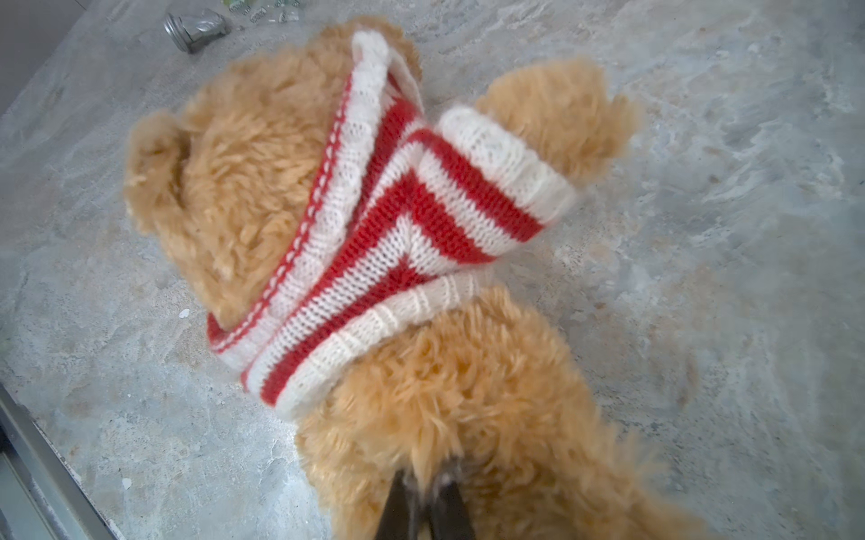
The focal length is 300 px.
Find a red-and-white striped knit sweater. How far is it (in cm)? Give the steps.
Pixel: (428, 199)
Opposite edges: (257, 395), (471, 109)
Apparent span = sqrt((471 - 257)**2 + (395 - 109)**2) = 357 px
Real span ~ 9.9 cm
Depth = focal length * real span / apparent span = 300 * 9.9 / 357 = 8.3 cm
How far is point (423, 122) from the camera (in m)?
0.094
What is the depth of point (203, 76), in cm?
29.9
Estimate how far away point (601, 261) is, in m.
0.175
